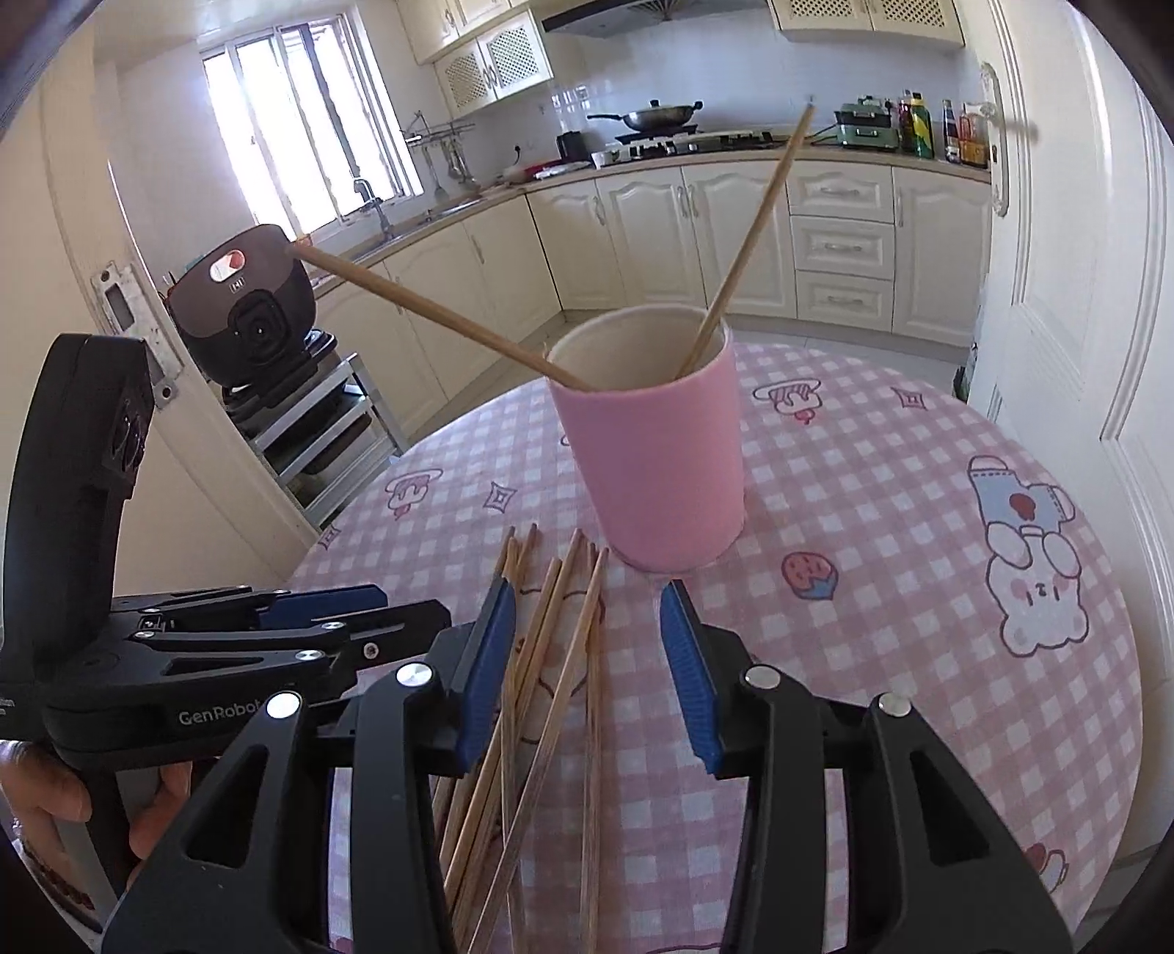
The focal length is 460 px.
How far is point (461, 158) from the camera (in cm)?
203.6
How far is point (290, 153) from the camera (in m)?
1.37
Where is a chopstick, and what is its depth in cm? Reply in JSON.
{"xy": [706, 332], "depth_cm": 18.1}
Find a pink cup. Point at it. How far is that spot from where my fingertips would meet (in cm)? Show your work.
Where the fingertips would meet: pixel (589, 603), depth ≈ 12.9 cm
Pink cup: pixel (658, 452), depth ≈ 17.0 cm
Forward = object depth − fingertip depth = 17.0 − 12.9 = 4.1 cm
Right of the fingertips ≈ 2.6 cm
Down from the fingertips ≈ -4.6 cm
Straight-line distance = √(forward² + right² + down²) = √(4.1² + 2.6² + (-4.6)²) = 6.7 cm
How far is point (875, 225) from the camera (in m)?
1.16
